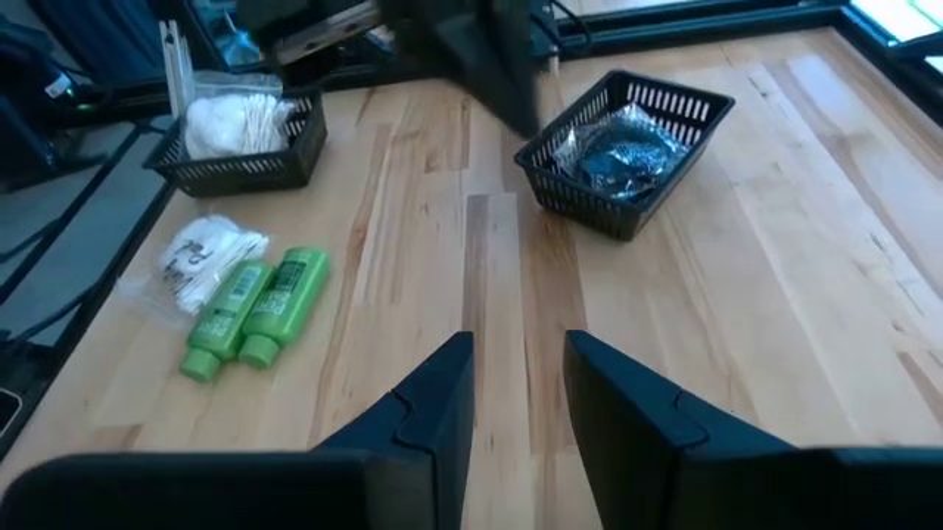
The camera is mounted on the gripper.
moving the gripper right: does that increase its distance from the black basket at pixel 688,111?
No
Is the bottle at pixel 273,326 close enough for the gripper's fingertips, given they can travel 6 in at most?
No
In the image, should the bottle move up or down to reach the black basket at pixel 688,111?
up
